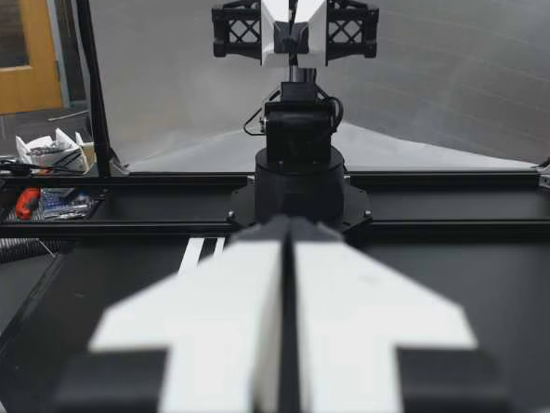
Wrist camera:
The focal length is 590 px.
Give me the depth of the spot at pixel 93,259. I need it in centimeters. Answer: 75.9 cm, roughly.
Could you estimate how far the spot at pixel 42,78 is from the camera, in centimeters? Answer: The depth is 262.1 cm.
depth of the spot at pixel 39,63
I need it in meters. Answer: Looks like 2.594 m.
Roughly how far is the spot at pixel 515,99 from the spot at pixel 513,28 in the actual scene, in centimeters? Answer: roughly 12.5 cm
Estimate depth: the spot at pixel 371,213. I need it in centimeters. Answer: 80.2 cm.
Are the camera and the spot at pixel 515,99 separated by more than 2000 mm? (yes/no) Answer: No.
